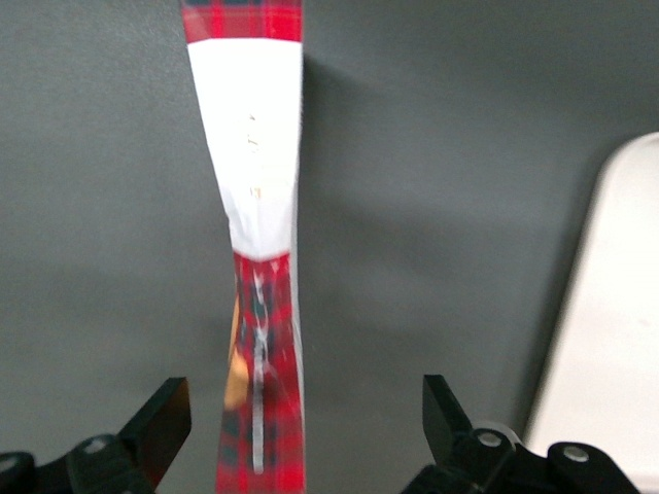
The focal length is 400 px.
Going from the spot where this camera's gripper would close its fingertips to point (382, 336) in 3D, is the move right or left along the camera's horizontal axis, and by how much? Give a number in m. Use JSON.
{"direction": "right", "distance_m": 0.047}

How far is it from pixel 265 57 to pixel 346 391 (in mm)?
231

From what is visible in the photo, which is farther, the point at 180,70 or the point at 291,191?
the point at 180,70

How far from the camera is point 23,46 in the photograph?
0.218 metres

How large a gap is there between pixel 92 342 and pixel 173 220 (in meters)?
0.101

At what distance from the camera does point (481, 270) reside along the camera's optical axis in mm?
271

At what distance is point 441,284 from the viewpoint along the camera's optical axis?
0.272m

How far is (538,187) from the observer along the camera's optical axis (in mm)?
260

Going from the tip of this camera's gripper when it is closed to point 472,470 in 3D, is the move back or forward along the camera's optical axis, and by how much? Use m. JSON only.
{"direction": "back", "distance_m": 0.072}

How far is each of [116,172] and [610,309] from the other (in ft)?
1.124

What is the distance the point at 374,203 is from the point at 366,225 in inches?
0.61

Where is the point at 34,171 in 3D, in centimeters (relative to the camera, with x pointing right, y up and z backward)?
(-17.6, 4.8, -23.4)

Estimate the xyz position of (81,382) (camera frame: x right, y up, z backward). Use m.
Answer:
(-0.171, -0.089, -0.270)

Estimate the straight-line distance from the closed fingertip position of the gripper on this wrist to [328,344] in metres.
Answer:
0.115

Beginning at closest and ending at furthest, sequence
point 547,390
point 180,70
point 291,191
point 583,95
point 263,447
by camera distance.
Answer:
1. point 291,191
2. point 263,447
3. point 180,70
4. point 583,95
5. point 547,390

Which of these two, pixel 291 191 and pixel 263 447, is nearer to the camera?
pixel 291 191

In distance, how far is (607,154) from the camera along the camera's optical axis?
0.845 feet

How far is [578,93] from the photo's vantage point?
246mm

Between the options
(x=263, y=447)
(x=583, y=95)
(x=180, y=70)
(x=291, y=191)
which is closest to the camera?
(x=291, y=191)

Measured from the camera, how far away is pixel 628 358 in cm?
29.5

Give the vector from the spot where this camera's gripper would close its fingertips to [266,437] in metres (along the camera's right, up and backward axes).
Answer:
(-0.015, -0.025, -0.001)

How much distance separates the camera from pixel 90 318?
0.851 feet

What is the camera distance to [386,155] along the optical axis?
24.7cm

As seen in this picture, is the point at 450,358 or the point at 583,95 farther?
the point at 450,358

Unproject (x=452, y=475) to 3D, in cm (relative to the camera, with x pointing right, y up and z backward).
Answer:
(2.5, -4.7, -8.4)

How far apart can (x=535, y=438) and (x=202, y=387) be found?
0.254m
